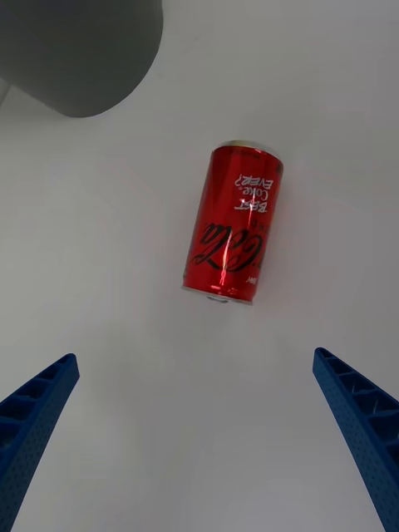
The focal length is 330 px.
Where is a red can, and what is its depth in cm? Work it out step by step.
Position in the image: (234, 217)
Edge pixels: (216, 299), (251, 143)
Size in the image = sqrt((251 - 216)^2 + (299 - 143)^2) = 160 px
Real size ≈ 10.3 cm
Depth = focal length * real size / size in the image = 330 * 10.3 / 160 = 21.2 cm
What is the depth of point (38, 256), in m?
0.333
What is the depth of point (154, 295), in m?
0.280
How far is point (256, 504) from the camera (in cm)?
23.2
